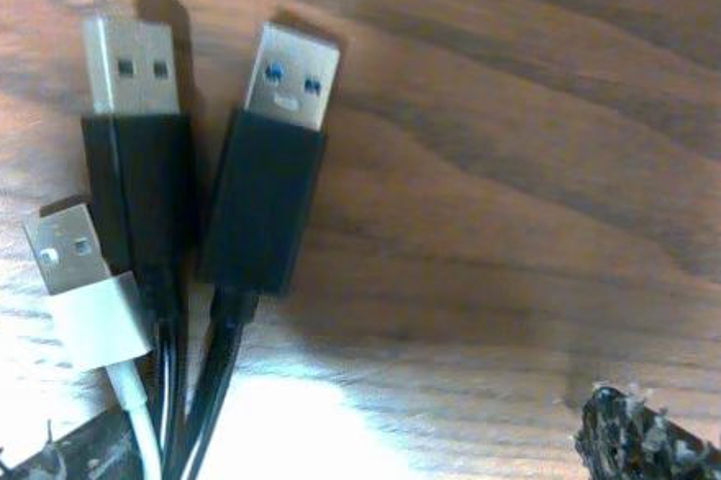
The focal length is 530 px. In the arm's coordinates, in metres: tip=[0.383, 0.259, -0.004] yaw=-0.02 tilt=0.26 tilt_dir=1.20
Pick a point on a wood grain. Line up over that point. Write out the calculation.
Wood grain: at (594, 213)
Where the gripper would land: (346, 436)
Offset right in the picture ≈ 0.044 m
Offset up in the picture ≈ 0.043 m
Picture right, in the arm's axes = (cos(yaw), sin(yaw)) = (cos(-0.02), sin(-0.02)) = (1.000, -0.020)
Picture up, in the arm's axes = (-sin(yaw), cos(yaw)) = (0.020, 1.000)
Move = offset right × picture right + offset up × picture up = 0.044 × (1.000, -0.020) + 0.043 × (0.020, 1.000) = (0.045, 0.042) m
Target = tip + move = (0.383, 0.259) + (0.045, 0.042) = (0.428, 0.301) m
Distance to move = √(0.045² + 0.042²) = 0.062 m
Lined up before moving (within 0.02 m)? 0.062 ≥ 0.02, so no
